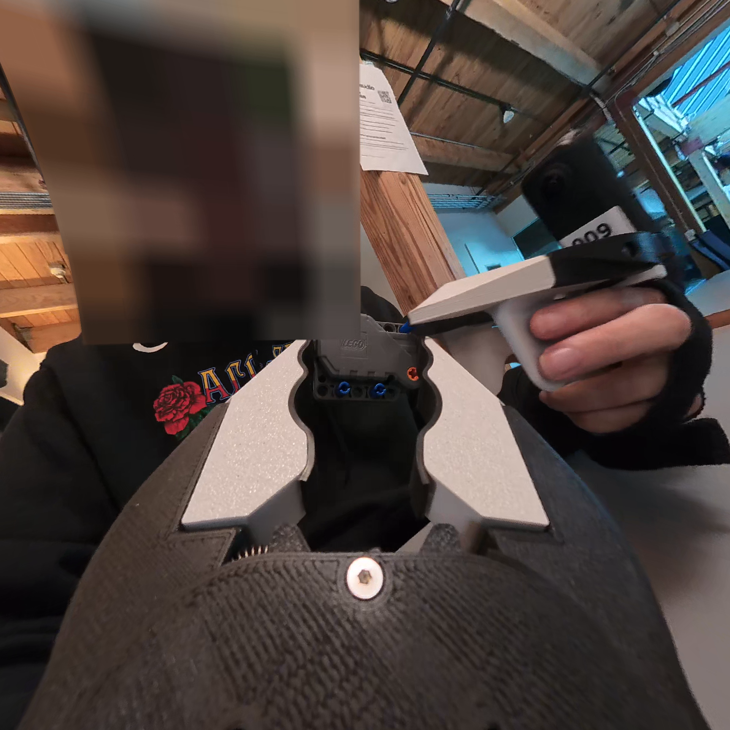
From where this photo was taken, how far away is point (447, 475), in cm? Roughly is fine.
7 cm

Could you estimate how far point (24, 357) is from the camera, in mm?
3251 mm

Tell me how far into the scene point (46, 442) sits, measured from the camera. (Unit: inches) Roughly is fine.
10 in

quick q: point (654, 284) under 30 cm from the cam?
yes

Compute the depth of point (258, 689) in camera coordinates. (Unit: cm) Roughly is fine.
4 cm

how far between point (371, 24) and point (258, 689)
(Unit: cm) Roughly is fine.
346 cm

